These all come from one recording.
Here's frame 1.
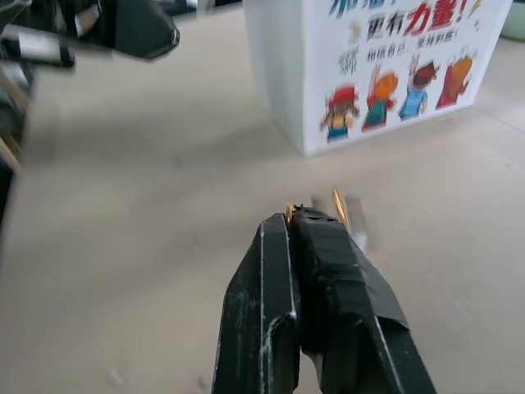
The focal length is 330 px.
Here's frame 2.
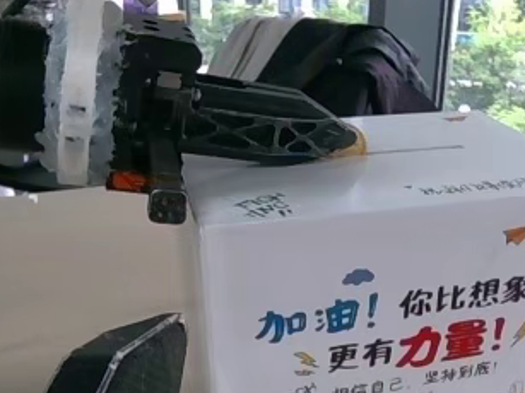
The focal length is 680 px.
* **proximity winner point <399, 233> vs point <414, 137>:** point <399, 233>
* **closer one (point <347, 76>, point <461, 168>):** point <461, 168>
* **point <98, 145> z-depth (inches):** 10
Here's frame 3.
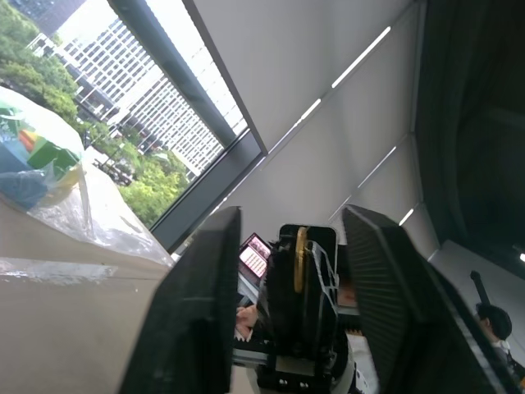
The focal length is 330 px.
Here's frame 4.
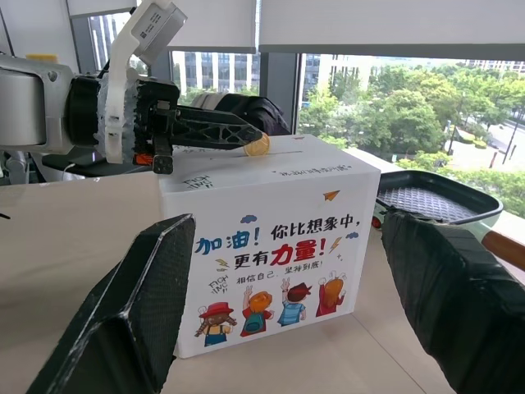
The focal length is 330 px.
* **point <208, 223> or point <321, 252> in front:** point <208, 223>
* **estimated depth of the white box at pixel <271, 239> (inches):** 9
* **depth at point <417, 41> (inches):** 34
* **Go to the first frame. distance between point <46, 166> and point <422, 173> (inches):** 12
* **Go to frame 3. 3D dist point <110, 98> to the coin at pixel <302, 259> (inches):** 61
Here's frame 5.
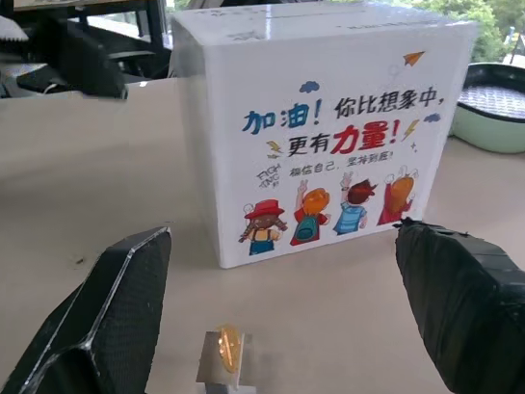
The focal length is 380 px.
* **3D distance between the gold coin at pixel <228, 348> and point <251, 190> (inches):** 4
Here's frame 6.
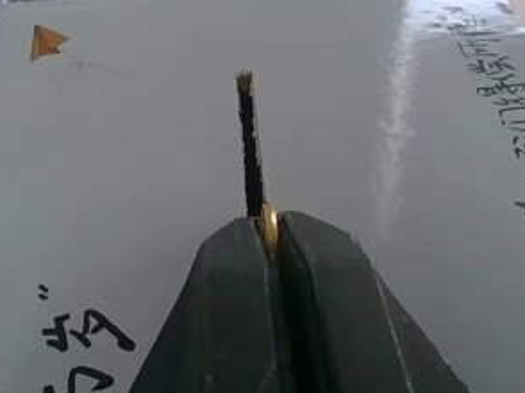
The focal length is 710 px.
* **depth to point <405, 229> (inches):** 4
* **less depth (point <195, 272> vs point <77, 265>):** point <195, 272>
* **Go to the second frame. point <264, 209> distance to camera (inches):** 10
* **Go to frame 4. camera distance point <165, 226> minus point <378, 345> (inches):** -8
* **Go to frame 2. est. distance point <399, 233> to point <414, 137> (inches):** 4
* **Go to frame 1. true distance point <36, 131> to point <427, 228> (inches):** 15
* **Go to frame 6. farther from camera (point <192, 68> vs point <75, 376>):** point <192, 68>
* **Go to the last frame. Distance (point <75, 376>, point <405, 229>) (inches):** 2
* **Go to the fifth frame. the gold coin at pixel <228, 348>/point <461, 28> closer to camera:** gold coin at pixel <228, 348>
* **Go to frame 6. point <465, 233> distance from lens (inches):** 4
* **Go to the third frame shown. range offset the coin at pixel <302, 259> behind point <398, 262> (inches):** 4
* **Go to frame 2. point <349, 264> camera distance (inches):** 9
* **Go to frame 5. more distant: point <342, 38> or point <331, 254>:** point <331, 254>
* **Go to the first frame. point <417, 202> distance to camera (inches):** 8
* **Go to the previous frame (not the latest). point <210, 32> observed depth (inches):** 8
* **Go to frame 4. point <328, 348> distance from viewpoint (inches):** 11
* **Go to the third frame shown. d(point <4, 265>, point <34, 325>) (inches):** 3
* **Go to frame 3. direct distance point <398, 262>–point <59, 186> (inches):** 19
